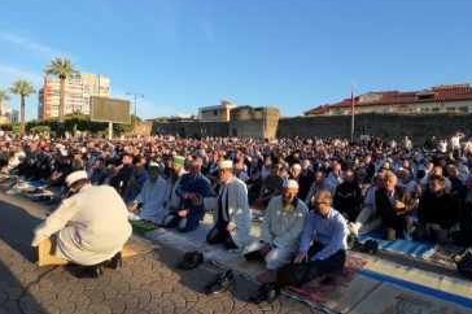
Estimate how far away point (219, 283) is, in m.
4.164
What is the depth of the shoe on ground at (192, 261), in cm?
492.2
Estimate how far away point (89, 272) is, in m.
4.527
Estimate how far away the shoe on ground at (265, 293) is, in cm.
390.4
